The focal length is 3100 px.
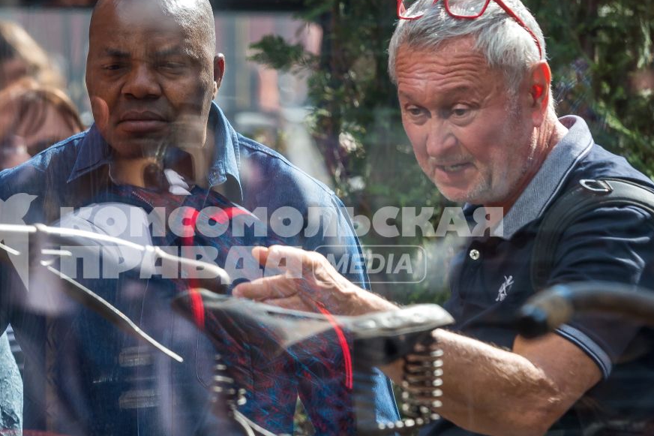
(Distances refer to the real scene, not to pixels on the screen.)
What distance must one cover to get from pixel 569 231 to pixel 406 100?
63 cm

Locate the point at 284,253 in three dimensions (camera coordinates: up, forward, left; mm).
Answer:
(-53, 4692, 64)

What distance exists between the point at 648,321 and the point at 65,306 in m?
1.90

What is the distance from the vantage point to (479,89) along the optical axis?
4.72m

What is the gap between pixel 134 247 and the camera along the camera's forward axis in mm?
4559

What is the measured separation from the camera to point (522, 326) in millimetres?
3221

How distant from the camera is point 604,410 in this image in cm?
439

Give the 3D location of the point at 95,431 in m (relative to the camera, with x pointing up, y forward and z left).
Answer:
(-0.36, 5.15, 0.38)

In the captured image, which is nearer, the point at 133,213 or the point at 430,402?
the point at 430,402

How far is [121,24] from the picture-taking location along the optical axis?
5.15 m

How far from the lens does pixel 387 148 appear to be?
6.18 meters

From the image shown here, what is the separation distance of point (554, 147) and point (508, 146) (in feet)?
0.23

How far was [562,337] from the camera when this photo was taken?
4.28 meters

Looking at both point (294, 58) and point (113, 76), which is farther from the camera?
point (294, 58)

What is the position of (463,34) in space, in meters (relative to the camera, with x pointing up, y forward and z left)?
(0.28, 4.75, -0.21)

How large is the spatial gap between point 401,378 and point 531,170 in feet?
2.19

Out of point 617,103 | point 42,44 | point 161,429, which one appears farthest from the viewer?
point 42,44

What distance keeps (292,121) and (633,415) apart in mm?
2537

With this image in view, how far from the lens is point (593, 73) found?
19.5 ft

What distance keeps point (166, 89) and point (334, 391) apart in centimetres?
86

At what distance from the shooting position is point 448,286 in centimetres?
498

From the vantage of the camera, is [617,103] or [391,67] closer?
[391,67]

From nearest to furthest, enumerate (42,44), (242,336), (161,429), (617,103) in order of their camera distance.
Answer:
(242,336) < (161,429) < (617,103) < (42,44)
